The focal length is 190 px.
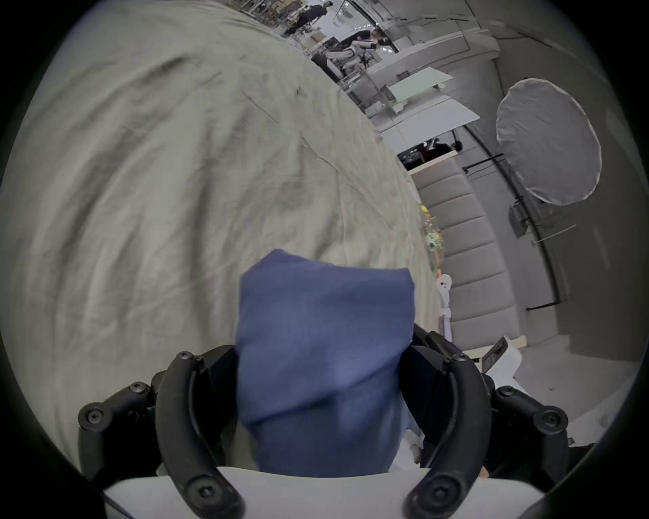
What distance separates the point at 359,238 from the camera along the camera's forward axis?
0.755 feet

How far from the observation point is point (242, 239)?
107 mm

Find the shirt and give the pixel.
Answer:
(322, 350)

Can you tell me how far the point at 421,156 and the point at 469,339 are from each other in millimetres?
3711

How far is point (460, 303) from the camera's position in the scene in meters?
0.756

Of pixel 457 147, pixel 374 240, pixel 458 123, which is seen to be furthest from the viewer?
pixel 457 147

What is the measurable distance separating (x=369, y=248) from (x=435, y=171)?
3.760 ft

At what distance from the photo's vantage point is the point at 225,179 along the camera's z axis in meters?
0.106

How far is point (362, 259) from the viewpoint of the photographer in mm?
220

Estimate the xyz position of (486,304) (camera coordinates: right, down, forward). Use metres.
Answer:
(0.743, 0.206, 0.665)

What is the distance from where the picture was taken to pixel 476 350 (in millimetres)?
599

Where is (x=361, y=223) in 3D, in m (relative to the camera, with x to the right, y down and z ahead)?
(0.048, -0.049, 0.249)

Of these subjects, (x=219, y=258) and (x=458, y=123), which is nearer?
(x=219, y=258)

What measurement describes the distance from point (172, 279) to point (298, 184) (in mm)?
131

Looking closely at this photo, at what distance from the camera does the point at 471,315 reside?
699 mm

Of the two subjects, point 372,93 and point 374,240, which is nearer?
point 374,240

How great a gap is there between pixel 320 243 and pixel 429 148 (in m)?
4.463

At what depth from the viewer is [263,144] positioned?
142mm
